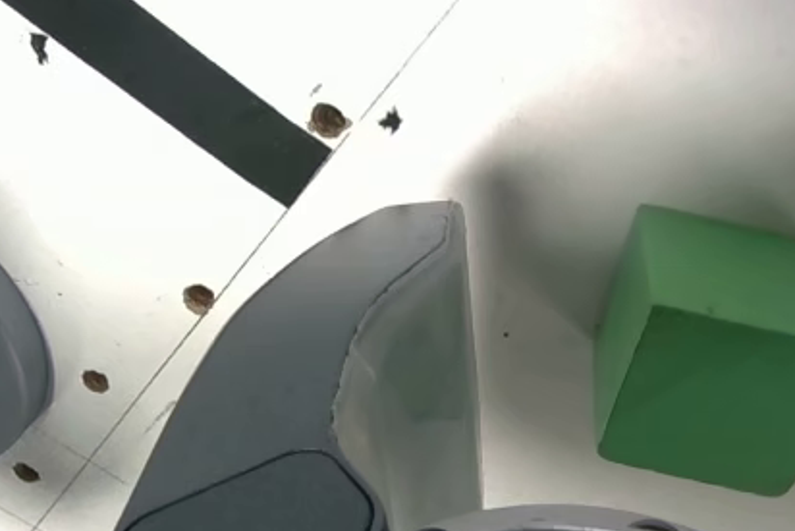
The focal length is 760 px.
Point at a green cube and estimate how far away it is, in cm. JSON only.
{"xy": [728, 350], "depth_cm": 13.6}
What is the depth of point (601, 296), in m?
0.180
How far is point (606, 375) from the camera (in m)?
0.161
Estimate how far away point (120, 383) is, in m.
0.220
